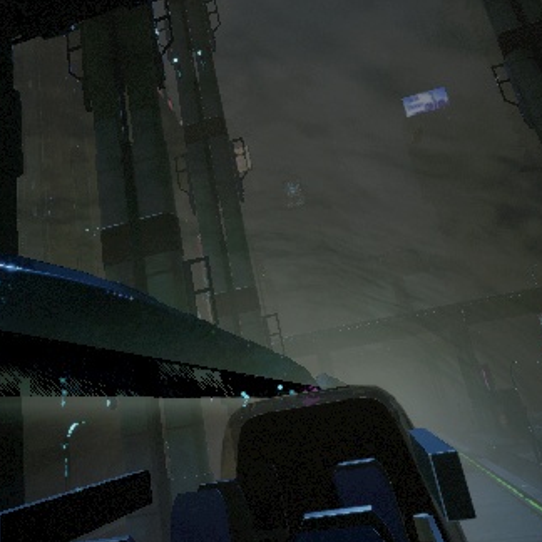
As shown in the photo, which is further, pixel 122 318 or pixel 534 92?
pixel 534 92

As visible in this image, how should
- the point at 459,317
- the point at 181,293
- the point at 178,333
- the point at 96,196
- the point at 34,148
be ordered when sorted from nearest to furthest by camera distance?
1. the point at 178,333
2. the point at 181,293
3. the point at 34,148
4. the point at 459,317
5. the point at 96,196

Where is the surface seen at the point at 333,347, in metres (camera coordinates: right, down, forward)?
(6.11, 7.66, 57.55)

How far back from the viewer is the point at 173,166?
7088 centimetres

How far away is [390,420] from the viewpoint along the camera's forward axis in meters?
7.01

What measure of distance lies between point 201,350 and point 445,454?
113cm

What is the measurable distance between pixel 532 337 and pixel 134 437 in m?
76.9

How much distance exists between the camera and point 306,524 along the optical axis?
8.53ft

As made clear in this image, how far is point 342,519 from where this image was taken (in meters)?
2.58

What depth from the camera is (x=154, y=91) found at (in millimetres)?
15480

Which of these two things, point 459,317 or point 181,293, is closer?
point 181,293

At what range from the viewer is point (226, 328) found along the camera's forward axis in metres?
24.2

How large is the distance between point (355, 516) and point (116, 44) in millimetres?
16400

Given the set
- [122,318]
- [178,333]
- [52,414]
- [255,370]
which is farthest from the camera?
[52,414]

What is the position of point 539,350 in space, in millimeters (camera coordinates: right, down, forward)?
(35940, 10376, 78663)

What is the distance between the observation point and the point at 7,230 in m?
6.76

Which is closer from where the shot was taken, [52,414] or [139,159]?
[139,159]

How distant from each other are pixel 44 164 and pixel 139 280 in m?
43.9

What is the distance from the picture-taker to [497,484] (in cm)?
3369

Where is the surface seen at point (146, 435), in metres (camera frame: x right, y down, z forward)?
(-3.10, 3.95, 13.14)

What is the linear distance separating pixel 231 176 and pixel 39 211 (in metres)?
32.1

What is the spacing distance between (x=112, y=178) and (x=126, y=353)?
14393 millimetres

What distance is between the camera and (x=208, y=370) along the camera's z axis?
2123 mm
